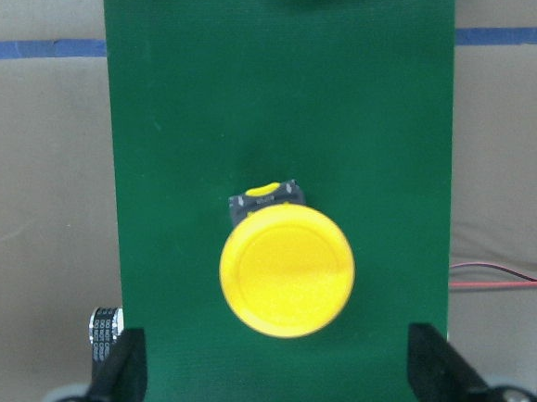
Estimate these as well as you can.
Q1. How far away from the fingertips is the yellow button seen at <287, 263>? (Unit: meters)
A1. 0.030

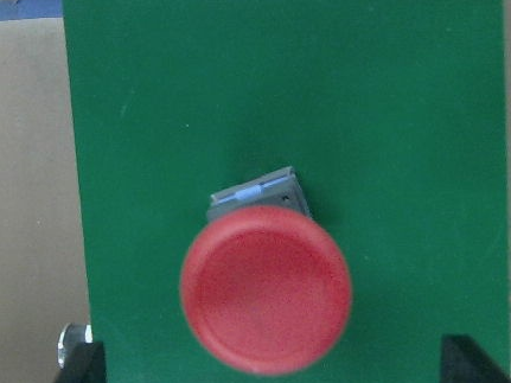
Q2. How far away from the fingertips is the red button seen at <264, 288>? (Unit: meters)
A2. 0.022

